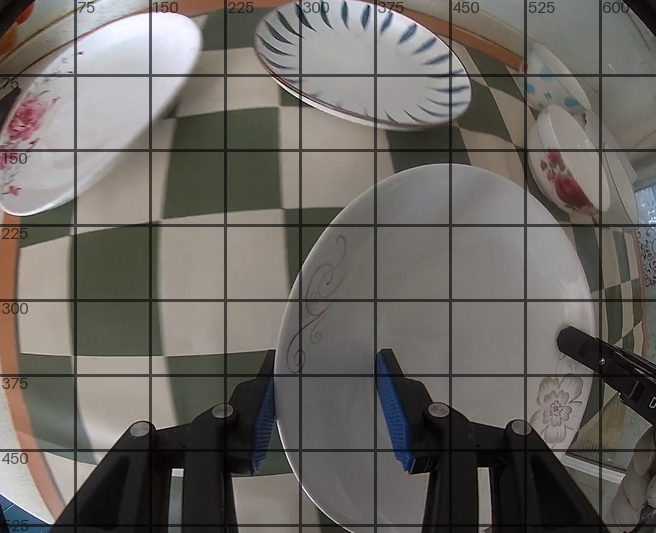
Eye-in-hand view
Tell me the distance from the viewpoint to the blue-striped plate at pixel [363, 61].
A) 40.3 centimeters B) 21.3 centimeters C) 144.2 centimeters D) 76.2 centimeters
B) 21.3 centimeters
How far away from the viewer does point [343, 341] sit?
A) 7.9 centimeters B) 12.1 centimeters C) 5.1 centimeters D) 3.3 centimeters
B) 12.1 centimeters
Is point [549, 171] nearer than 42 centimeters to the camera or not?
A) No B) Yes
B) Yes
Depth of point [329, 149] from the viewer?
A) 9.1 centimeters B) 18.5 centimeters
B) 18.5 centimeters
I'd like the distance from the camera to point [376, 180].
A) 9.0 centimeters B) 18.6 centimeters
B) 18.6 centimeters
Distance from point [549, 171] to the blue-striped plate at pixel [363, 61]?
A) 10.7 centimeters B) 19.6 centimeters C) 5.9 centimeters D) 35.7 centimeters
B) 19.6 centimeters
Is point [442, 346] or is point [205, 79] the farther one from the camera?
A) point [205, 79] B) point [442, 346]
A) point [205, 79]
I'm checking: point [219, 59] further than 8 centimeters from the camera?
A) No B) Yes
B) Yes
